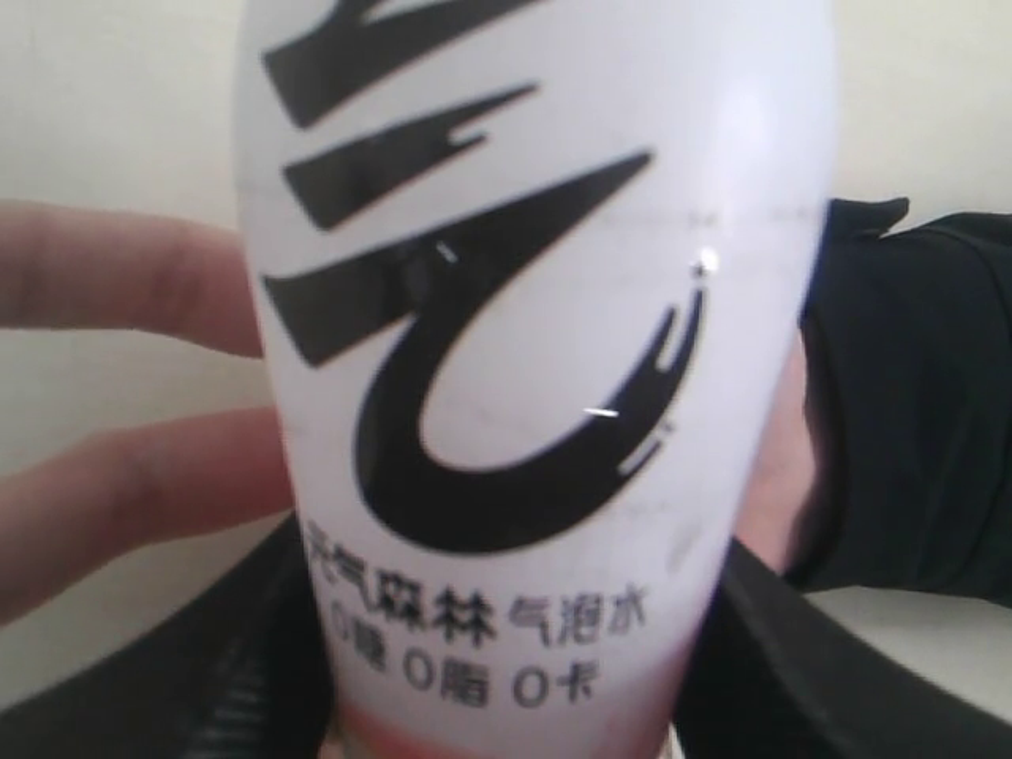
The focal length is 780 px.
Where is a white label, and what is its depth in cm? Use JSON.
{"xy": [522, 364], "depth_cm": 6.1}
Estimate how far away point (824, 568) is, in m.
0.180
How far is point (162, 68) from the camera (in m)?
0.191
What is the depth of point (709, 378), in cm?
6.5
